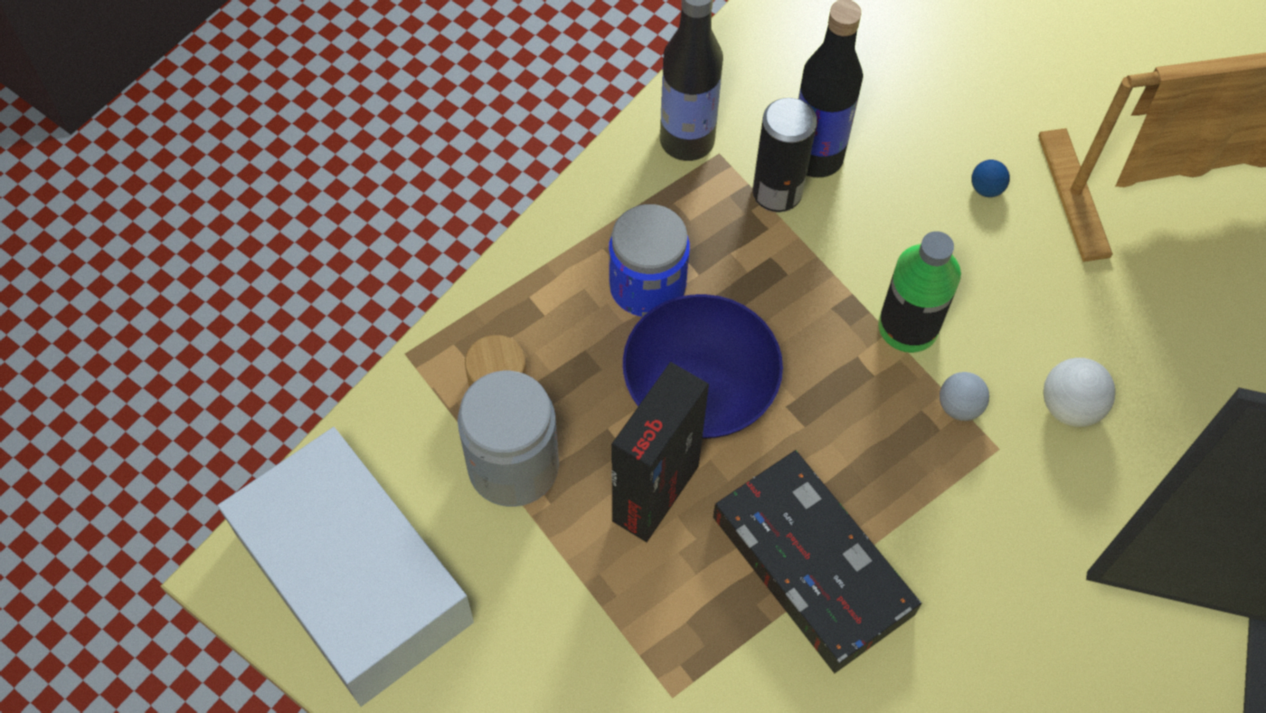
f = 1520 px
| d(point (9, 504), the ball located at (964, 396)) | 1.40 m |
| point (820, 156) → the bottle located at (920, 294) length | 0.23 m |
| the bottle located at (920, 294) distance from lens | 1.42 m |
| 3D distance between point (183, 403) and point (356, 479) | 0.96 m |
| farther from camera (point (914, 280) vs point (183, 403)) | point (183, 403) |
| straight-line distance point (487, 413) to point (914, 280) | 0.42 m |
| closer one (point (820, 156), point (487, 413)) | point (487, 413) |
